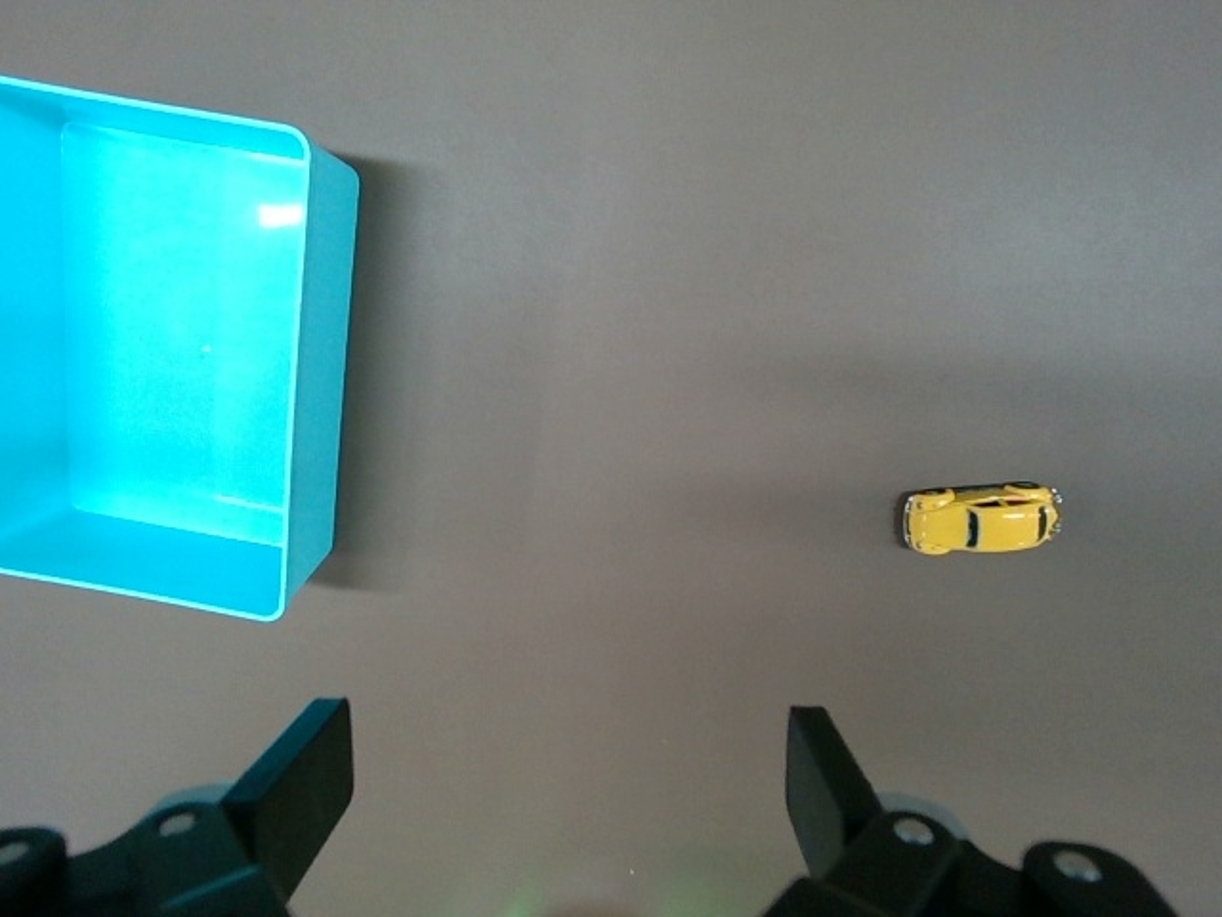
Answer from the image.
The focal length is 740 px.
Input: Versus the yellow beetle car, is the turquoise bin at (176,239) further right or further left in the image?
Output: Left
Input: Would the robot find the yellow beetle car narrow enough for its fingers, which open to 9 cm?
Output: Yes
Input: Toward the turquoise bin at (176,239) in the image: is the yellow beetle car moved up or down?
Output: Up
